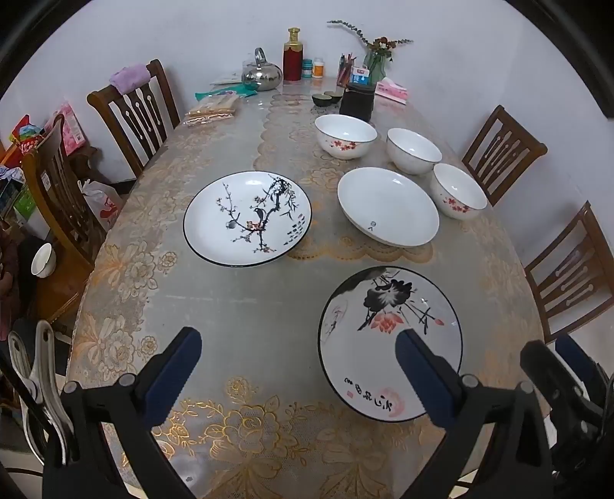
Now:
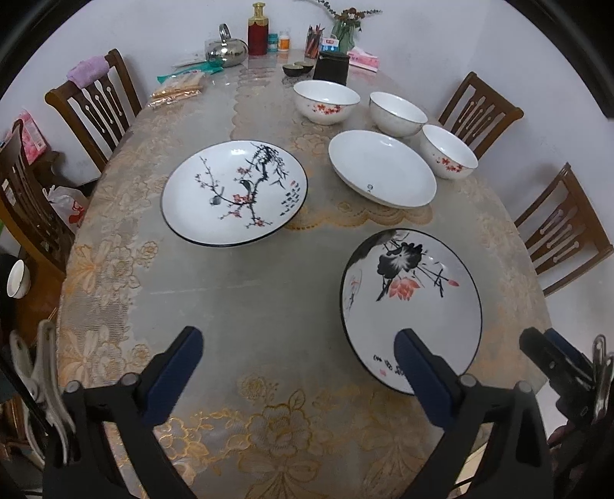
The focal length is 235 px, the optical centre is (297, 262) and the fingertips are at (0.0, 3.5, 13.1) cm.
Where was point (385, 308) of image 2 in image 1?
[365, 338]
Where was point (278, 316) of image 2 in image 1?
[267, 331]
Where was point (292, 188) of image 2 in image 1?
[299, 220]
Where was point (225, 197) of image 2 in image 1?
[239, 222]
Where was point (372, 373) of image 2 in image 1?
[338, 393]
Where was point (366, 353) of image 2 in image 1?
[337, 375]
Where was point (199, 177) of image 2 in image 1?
[220, 201]
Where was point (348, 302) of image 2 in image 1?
[329, 328]
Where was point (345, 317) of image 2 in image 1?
[321, 341]
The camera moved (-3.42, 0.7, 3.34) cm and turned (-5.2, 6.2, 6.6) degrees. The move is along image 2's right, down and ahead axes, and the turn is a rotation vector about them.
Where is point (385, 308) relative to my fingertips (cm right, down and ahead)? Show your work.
In image 1: (365, 338)
Lens distortion: small
Corrected for the turn = (365, 338) rotated by (5.2, -6.2, -6.6) degrees = (344, 307)
Parallax in x = 344 - 385 = -41 px
Pixels from centre = 344 - 297 = 47 px
Depth = (focal length · move right - pixels from centre · move ahead) / parallax = (235 · (-3.42) - 47 · 3.34) / (-41) = (-803.7 - 156.98) / (-41) = -960.68 / (-41) = 23.4 cm
Right of the camera ≈ 9.3 cm
Down from the camera ≈ 4.9 cm
Offset = (right, down, depth) - fingertips = (9.3, 4.9, 23.4) - (0.0, 3.5, 13.1) = (9.3, 1.4, 10.3) cm
Between the fingers? no
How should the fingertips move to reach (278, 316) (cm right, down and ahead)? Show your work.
In image 1: (267, 331)
Lens distortion: small
Corrected for the turn = (267, 331) rotated by (5.2, -6.2, -6.6) degrees = (249, 314)
Parallax in x = 249 - 278 = -29 px
Pixels from centre = 249 - 297 = -48 px
Depth = (focal length · move right - pixels from centre · move ahead) / parallax = (235 · (-3.42) - (-48) · 3.34) / (-29) = (-803.7 - (-160.32)) / (-29) = -643.38 / (-29) = 22.2 cm
Right of the camera = (x - centre x) · depth / focal length = (278 - 297) · 22.2 / 235 = -1.8 cm
Down from the camera = (y - centre y) · depth / focal length = (316 - 262) · 22.2 / 235 = 5.1 cm
Offset = (right, down, depth) - fingertips = (-1.8, 5.1, 22.2) - (0.0, 3.5, 13.1) = (-1.8, 1.6, 9.1) cm
Between the fingers? no
